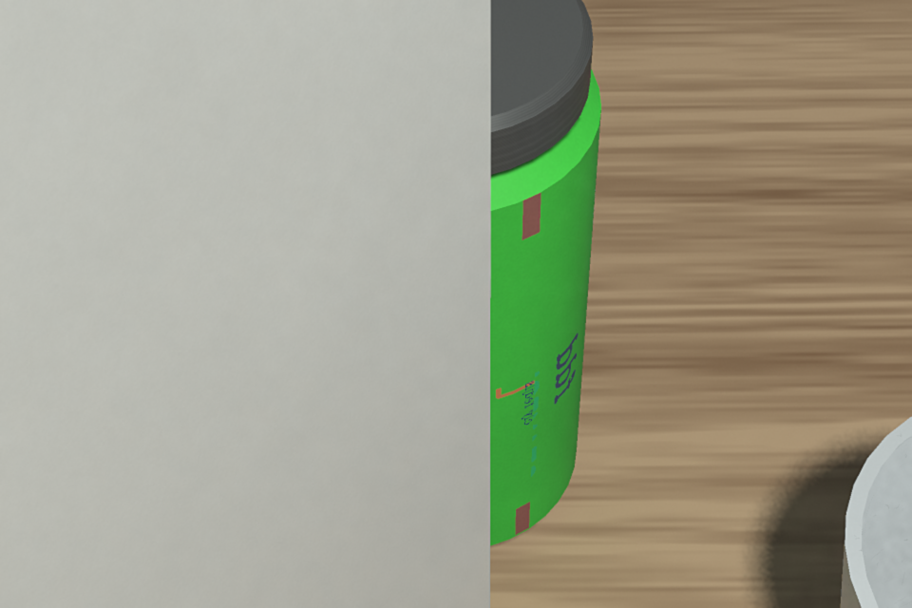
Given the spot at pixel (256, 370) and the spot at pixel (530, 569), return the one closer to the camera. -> the spot at pixel (256, 370)
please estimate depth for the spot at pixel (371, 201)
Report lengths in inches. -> 9.2 in
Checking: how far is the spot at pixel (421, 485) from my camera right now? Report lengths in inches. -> 11.8 in
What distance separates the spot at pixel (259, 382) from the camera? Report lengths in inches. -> 9.2 in
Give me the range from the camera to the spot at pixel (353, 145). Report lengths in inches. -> 8.7 in
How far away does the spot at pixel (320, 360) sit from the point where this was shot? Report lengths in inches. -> 9.6 in
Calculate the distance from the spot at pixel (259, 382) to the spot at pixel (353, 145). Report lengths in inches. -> 1.5 in
